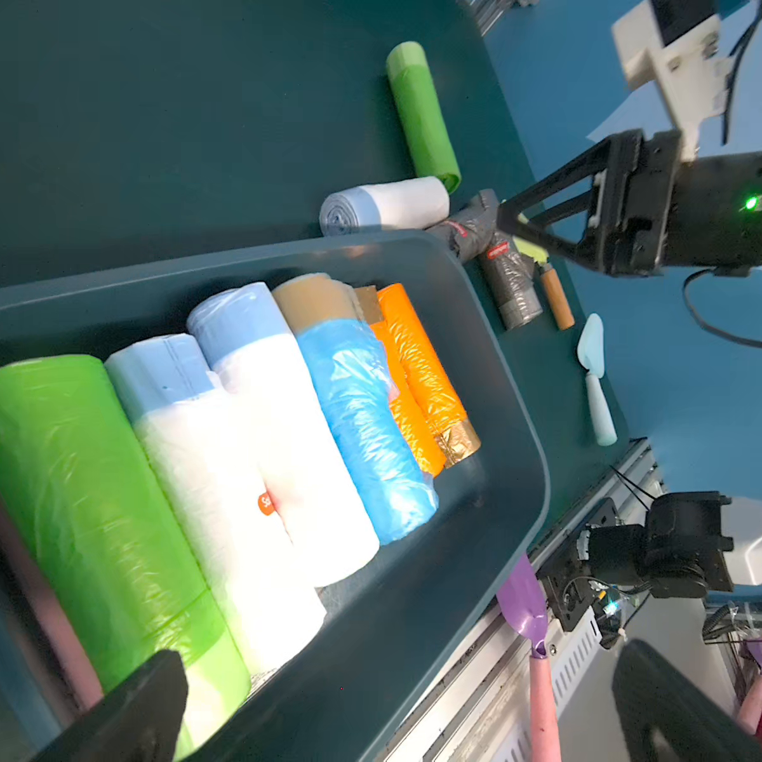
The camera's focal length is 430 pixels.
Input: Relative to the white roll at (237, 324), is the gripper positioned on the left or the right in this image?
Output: Right.
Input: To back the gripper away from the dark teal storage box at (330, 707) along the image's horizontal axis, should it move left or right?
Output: Right.
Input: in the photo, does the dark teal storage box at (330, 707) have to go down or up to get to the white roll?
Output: Up.
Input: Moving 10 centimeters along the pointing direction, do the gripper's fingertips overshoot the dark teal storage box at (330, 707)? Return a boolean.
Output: True
